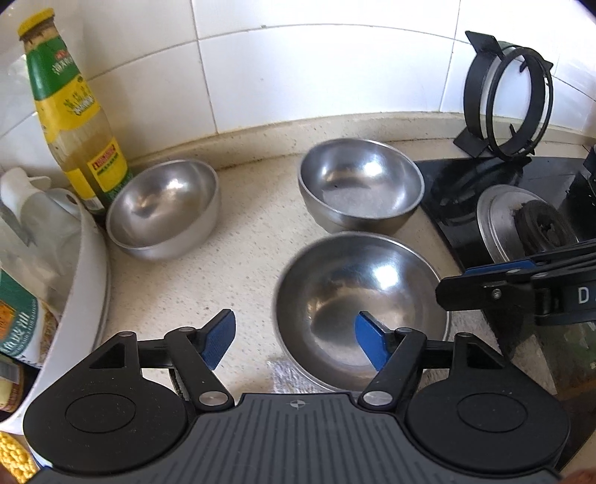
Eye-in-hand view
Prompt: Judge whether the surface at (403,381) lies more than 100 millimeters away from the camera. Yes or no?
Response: no

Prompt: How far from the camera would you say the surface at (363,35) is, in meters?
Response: about 0.242 meters

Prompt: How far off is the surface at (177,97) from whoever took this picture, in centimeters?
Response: about 25.5 centimeters

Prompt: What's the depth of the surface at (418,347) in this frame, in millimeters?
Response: about 84 millimeters

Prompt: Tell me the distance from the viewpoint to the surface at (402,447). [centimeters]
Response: about 4.2 centimeters

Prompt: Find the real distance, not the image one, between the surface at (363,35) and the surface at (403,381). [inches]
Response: about 13.3 inches

